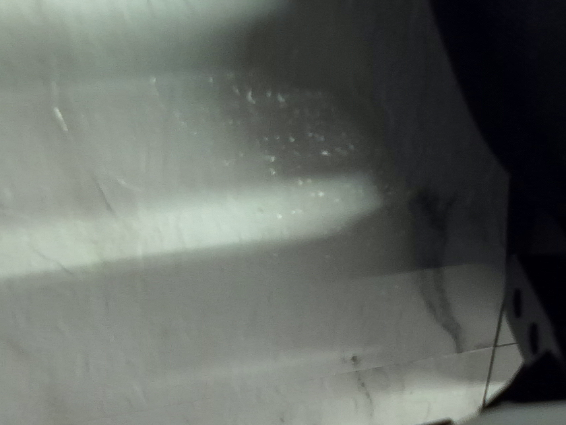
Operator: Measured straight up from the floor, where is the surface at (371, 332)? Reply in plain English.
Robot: It's 0.0cm up.
